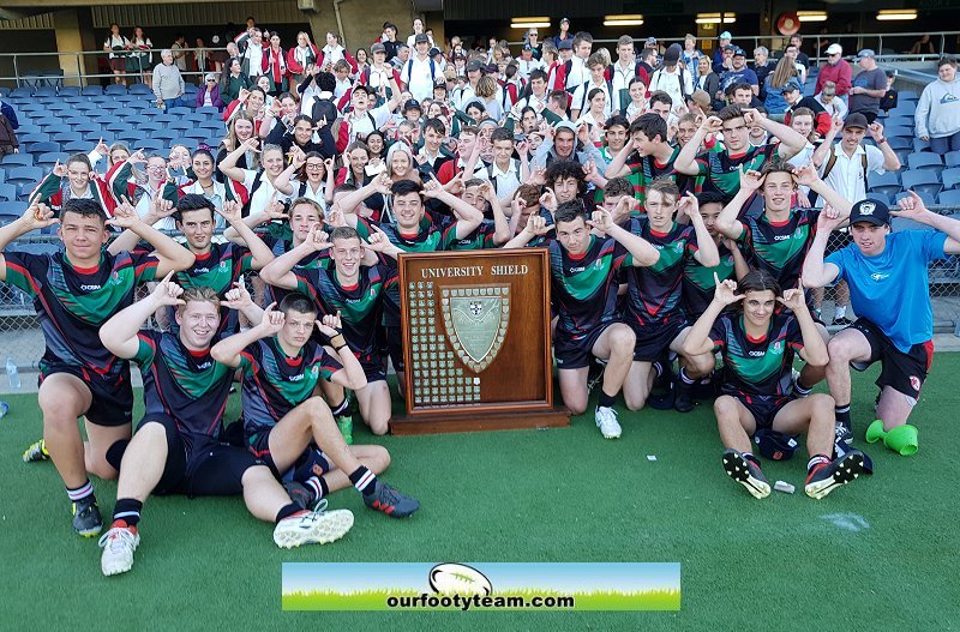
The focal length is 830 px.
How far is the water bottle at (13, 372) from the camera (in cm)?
594.5
